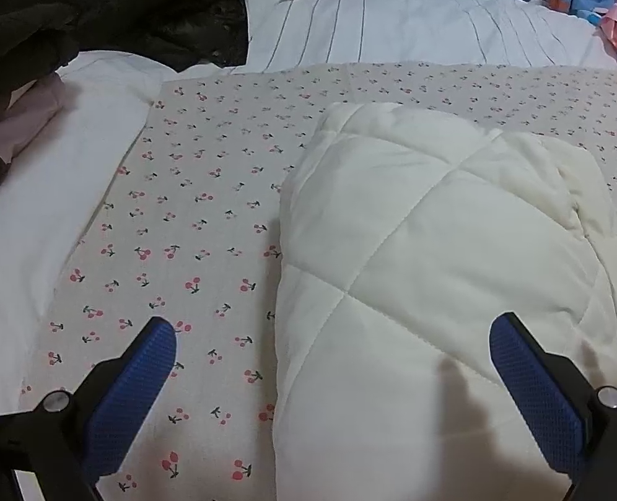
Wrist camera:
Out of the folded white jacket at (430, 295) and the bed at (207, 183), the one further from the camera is the bed.
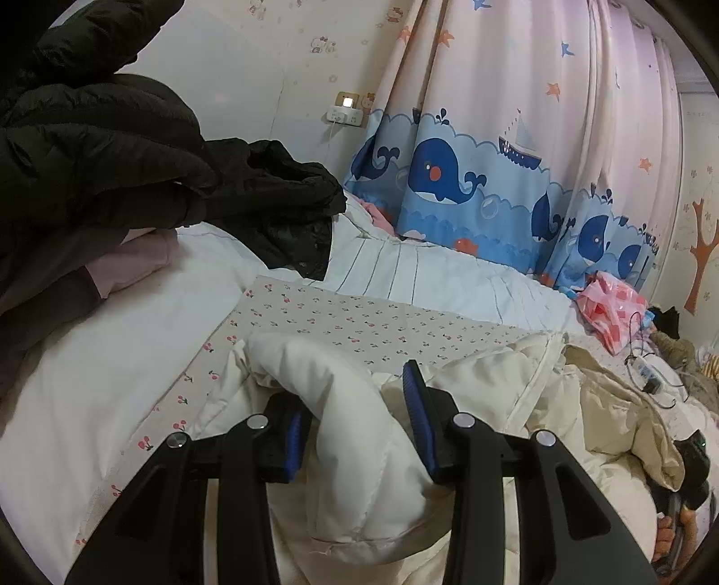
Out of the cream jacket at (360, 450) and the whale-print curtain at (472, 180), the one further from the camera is the whale-print curtain.
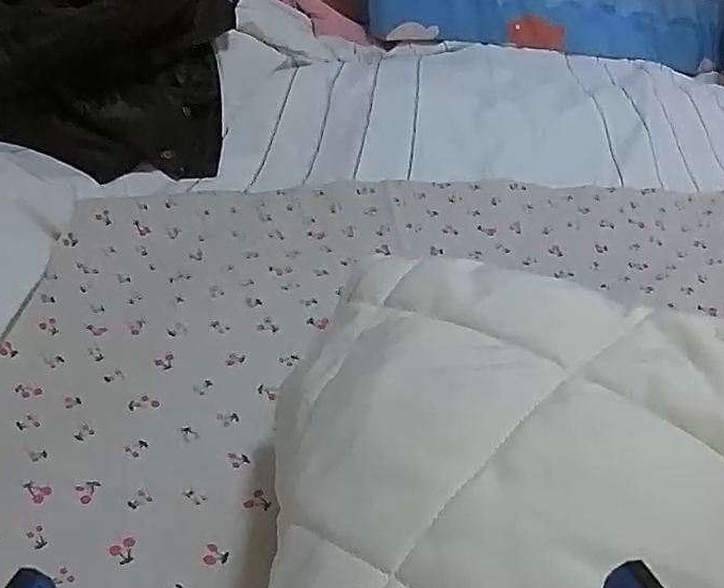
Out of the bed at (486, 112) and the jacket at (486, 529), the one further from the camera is the bed.
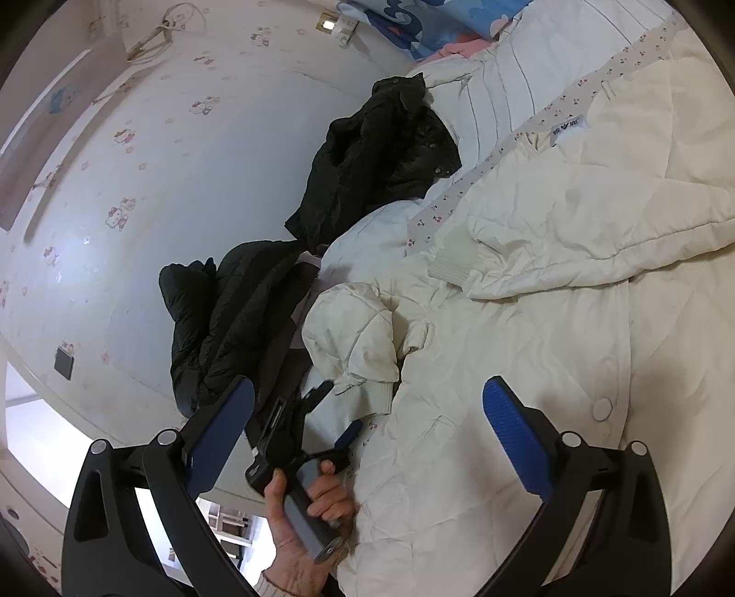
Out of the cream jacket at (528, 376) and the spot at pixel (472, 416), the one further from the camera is the spot at pixel (472, 416).
